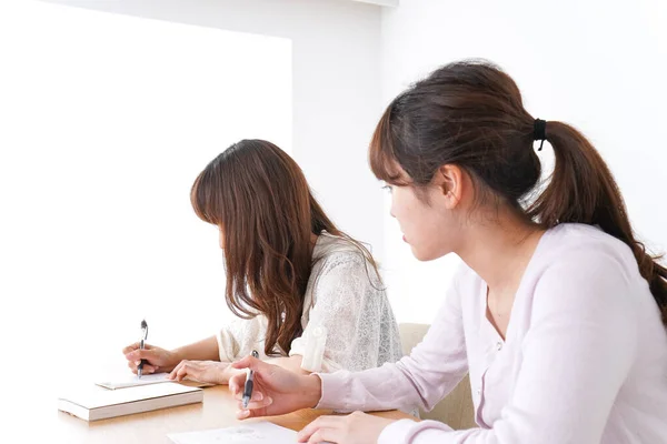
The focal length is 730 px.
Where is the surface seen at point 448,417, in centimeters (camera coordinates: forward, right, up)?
(178, 28, -48)

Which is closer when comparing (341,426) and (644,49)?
(341,426)

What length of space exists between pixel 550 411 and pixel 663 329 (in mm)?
254

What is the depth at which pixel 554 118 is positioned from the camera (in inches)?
129

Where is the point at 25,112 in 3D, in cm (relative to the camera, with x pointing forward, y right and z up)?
(344, -146, 52)

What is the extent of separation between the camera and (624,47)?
2.91m

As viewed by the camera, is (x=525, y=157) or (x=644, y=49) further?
(x=644, y=49)

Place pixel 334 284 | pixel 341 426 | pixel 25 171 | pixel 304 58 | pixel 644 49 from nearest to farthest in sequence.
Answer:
pixel 341 426 → pixel 334 284 → pixel 644 49 → pixel 25 171 → pixel 304 58

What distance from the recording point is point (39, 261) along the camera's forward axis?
3.44m

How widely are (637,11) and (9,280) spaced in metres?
2.97

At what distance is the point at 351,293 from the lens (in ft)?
5.76

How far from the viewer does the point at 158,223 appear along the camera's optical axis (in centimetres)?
370

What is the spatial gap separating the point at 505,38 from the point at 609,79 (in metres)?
0.68

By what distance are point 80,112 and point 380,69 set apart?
1753 millimetres

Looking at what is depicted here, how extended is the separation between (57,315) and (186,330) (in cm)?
64

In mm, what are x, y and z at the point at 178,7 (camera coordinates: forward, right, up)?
(3695, -790, 1096)

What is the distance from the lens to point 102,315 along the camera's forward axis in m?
3.57

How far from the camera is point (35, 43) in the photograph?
3.48 m

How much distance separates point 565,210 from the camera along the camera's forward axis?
43.1 inches

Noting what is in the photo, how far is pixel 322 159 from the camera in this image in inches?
161

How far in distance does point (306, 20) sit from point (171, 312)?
5.78 ft

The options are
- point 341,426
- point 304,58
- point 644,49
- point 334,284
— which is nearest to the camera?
point 341,426

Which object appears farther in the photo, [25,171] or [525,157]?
[25,171]
